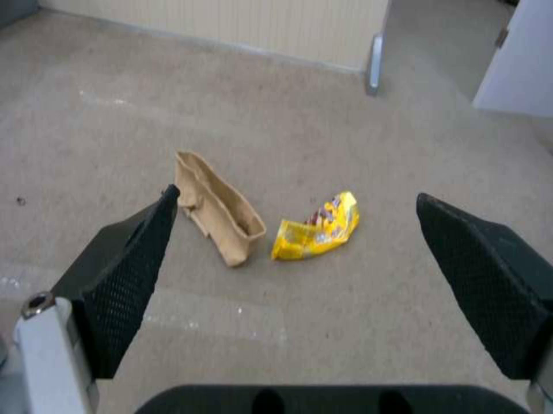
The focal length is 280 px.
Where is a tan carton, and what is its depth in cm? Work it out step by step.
Position in the image: (217, 212)
Endpoints: (175, 156), (251, 249)
Apparent span = √((251 - 175)² + (249 - 156)²) = 120 px
Actual span ≈ 20.4 cm
Distance = focal length × actual span / apparent span = 280 × 20.4 / 120 = 47.6 cm
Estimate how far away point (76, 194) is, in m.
0.529
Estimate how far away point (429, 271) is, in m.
0.524
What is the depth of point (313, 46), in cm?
102.3
